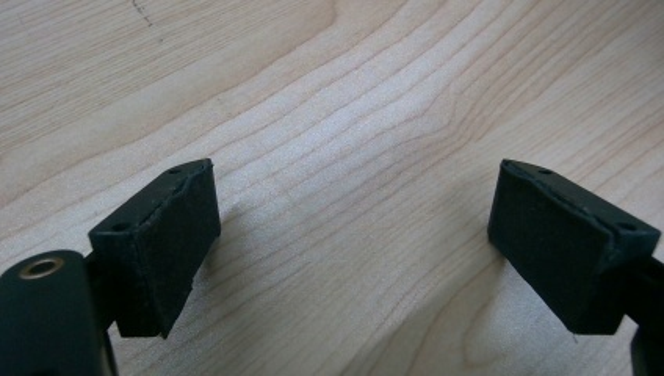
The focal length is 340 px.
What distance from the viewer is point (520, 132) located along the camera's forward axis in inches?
4.56

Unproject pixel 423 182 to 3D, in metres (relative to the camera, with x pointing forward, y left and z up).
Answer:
(0.107, -0.029, 0.002)

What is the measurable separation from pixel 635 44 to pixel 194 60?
171 mm

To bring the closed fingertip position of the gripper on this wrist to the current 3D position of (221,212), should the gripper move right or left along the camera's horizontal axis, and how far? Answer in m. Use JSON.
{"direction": "left", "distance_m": 0.038}

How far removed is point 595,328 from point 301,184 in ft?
0.259

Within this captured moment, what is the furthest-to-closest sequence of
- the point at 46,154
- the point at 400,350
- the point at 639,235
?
1. the point at 46,154
2. the point at 400,350
3. the point at 639,235

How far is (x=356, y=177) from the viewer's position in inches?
4.23

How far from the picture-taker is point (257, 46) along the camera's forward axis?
0.129 metres

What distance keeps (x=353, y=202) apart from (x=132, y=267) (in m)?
0.061

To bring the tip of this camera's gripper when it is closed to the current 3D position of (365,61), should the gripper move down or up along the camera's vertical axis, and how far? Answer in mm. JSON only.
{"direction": "up", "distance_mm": 43}

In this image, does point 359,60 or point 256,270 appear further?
point 359,60

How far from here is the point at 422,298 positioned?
0.093 meters

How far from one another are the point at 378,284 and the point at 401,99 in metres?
0.065

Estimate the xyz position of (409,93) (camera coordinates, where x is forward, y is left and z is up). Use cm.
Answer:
(12.1, -2.8, 3.4)

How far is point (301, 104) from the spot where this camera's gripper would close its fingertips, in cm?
3.1

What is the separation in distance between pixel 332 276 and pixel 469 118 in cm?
7.2

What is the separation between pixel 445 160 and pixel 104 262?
0.095 meters

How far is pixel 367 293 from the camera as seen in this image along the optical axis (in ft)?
0.306

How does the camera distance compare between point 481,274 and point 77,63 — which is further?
point 77,63

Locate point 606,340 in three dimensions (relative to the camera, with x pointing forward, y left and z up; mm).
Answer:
(90, -73, -40)

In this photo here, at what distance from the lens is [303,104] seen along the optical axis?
0.389ft

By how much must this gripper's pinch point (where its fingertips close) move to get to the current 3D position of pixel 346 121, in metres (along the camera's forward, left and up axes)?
(0.008, 0.000, 0.018)

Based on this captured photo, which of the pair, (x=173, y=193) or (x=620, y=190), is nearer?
(x=173, y=193)

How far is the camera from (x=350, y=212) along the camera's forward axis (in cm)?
10.3

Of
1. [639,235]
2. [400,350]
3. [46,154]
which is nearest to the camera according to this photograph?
[639,235]

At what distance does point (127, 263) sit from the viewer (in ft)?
0.202

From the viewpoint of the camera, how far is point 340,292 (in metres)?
0.093
